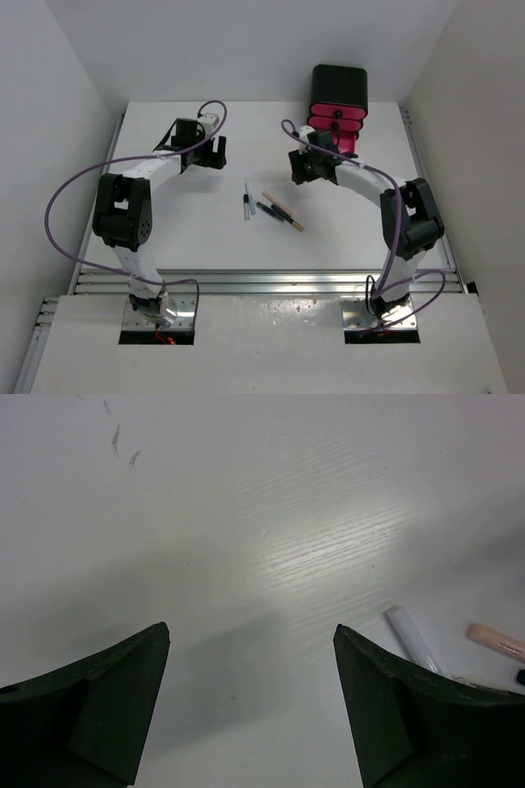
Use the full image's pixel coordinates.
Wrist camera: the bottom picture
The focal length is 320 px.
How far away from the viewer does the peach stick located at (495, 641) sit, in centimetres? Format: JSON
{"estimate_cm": 24.9}
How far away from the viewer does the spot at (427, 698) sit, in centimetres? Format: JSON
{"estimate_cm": 6.6}
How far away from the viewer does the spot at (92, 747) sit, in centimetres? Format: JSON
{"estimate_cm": 8.6}
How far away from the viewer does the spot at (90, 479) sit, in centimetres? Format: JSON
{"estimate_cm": 21.4}
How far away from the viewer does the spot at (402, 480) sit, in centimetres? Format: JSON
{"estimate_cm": 23.8}
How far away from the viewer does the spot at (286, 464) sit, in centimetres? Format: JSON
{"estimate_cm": 22.8}
